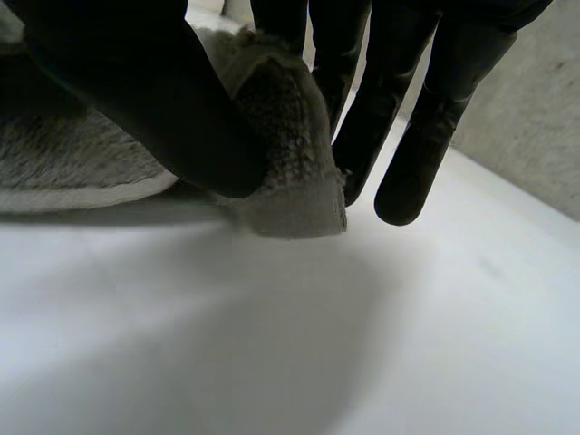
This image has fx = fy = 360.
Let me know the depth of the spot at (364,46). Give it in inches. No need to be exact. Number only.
24
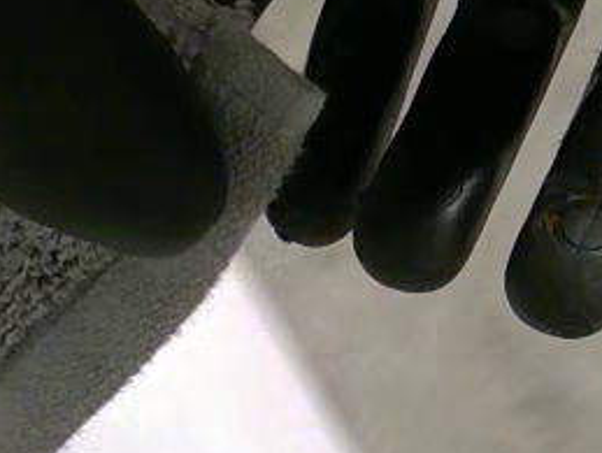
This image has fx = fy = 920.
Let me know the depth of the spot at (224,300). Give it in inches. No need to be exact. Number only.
30
